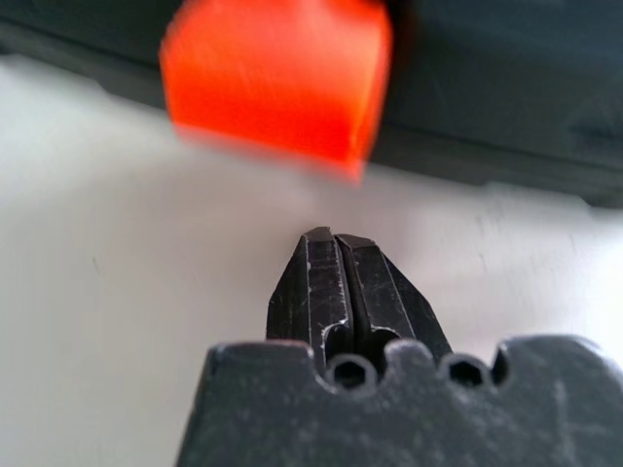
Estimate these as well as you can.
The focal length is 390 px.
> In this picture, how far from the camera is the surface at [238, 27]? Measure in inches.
2.2
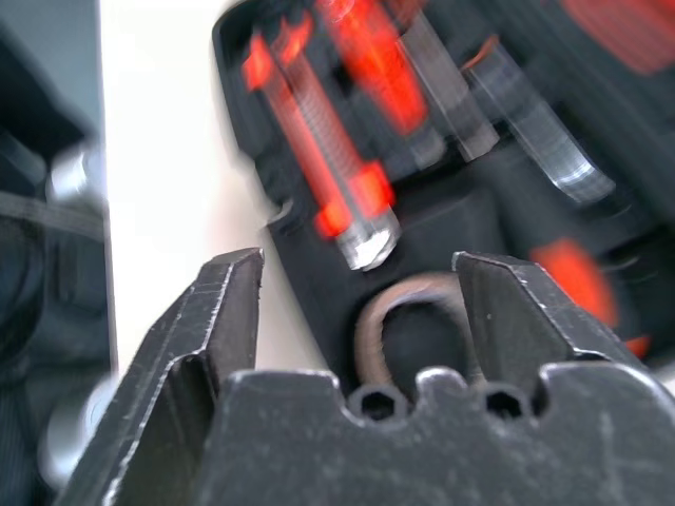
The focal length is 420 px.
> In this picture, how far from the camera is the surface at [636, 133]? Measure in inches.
6.6
